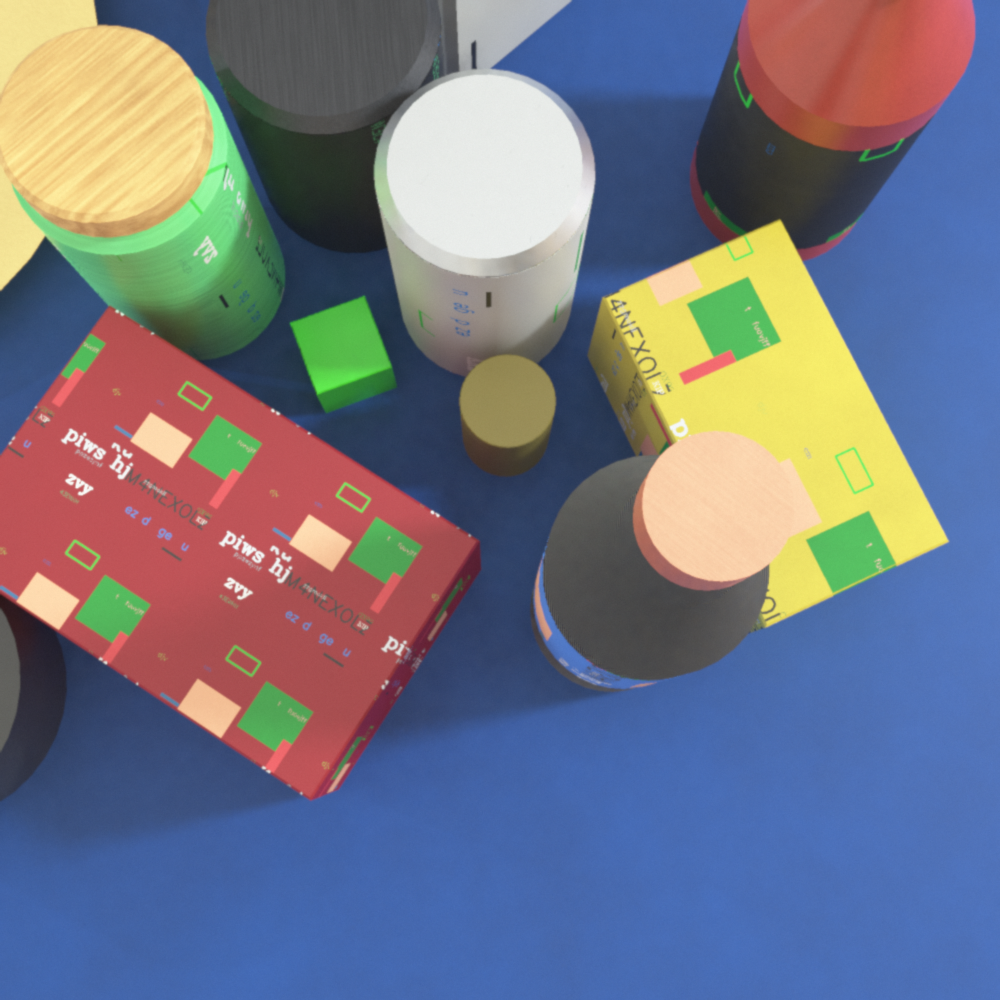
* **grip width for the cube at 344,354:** 29 mm.
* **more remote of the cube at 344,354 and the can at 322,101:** The cube.
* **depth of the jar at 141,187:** 364 mm.
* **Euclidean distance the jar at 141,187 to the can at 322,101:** 67 mm.
